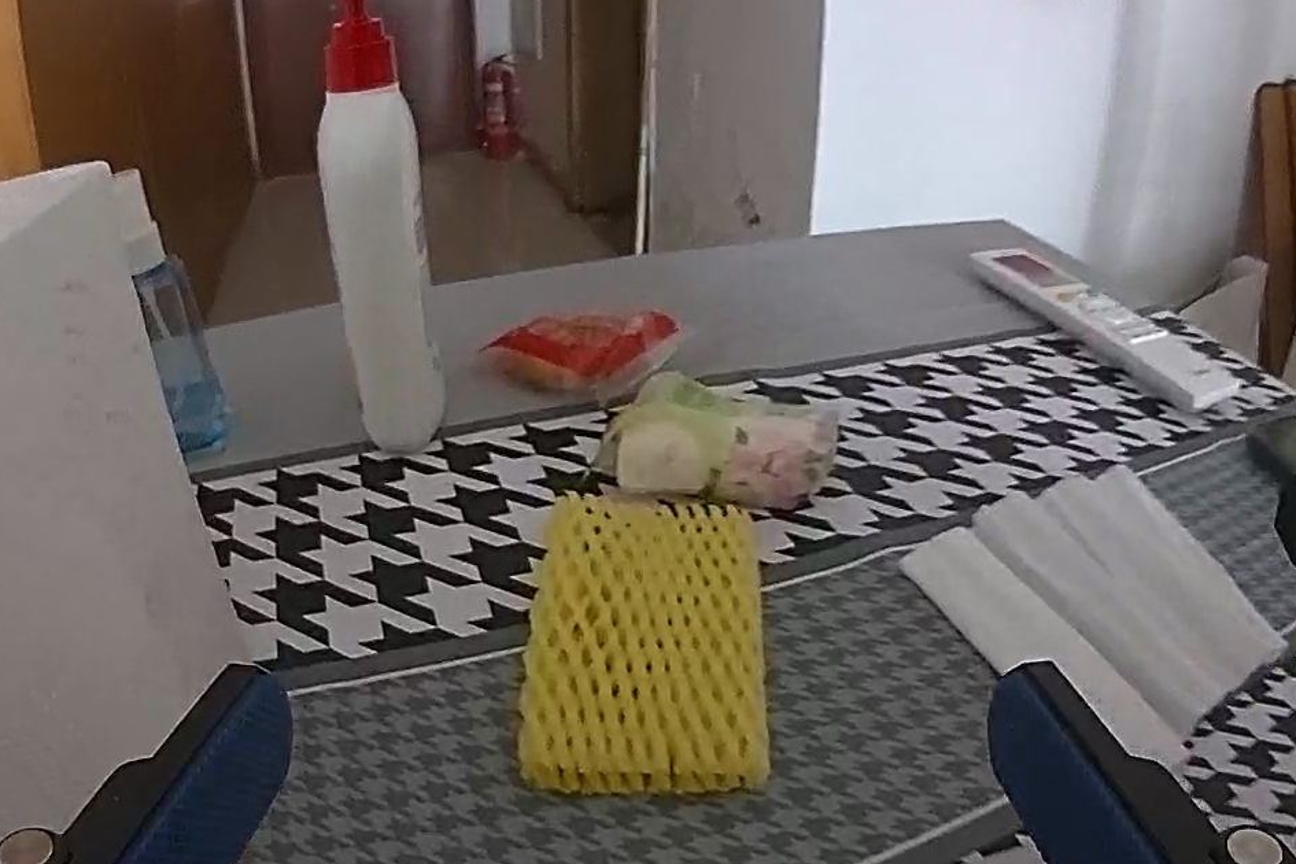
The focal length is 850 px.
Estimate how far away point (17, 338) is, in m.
0.12
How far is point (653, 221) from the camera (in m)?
2.20
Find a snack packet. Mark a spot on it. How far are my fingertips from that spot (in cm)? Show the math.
Where the fingertips would meet: pixel (635, 645), depth: about 13.1 cm
Snack packet: pixel (687, 438), depth: about 30.8 cm
Ahead = object depth - fingertip depth = 30.8 - 13.1 = 17.7 cm
Right of the fingertips: about 1.9 cm
Down from the fingertips: about -3.0 cm
Straight-line distance = sqrt(ahead^2 + right^2 + down^2) = sqrt(17.7^2 + 1.9^2 + (-3.0)^2) = 18.1 cm
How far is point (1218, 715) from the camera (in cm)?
21.8
